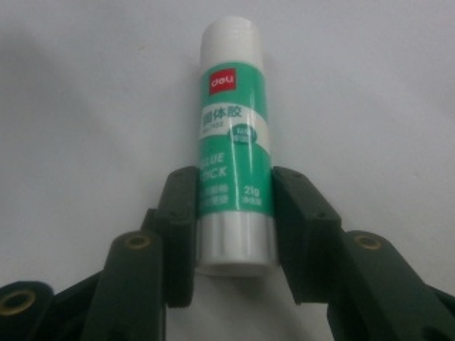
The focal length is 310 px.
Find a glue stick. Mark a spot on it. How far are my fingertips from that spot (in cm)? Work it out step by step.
Where the fingertips would meet: pixel (230, 188), depth ~ 11.2 cm
Glue stick: pixel (236, 230), depth ~ 7.2 cm
Ahead = object depth - fingertip depth = 7.2 - 11.2 = -4.0 cm
Right of the fingertips ~ -0.2 cm
Down from the fingertips ~ 0.8 cm
Straight-line distance = sqrt(ahead**2 + right**2 + down**2) = sqrt((-4.0)**2 + (-0.2)**2 + 0.8**2) = 4.1 cm
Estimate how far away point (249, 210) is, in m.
0.075
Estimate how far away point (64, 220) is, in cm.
11.2
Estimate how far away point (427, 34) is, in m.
0.154
